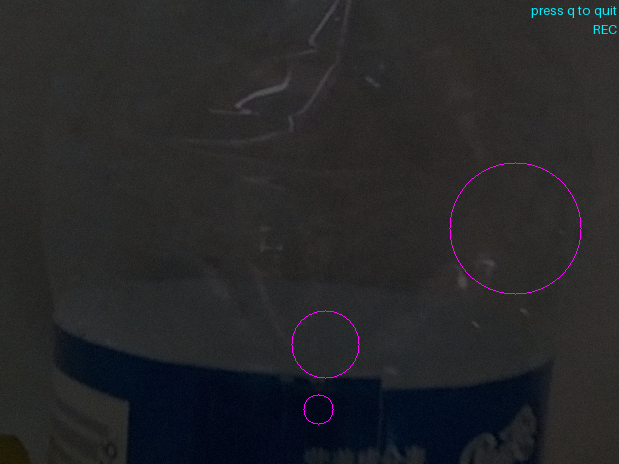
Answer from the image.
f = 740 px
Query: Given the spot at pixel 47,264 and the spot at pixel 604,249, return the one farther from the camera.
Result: spot at pixel 604,249
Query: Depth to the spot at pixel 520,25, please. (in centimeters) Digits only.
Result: 11.9
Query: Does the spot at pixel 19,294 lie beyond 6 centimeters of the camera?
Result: Yes.
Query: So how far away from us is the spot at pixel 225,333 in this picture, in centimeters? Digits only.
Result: 6.3
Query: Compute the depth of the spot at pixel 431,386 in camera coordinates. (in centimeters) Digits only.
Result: 6.2
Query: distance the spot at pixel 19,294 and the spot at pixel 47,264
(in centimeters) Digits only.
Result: 0.7
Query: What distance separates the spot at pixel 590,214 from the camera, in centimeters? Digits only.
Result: 12.8
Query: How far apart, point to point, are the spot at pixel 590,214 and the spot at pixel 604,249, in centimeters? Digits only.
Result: 0.7
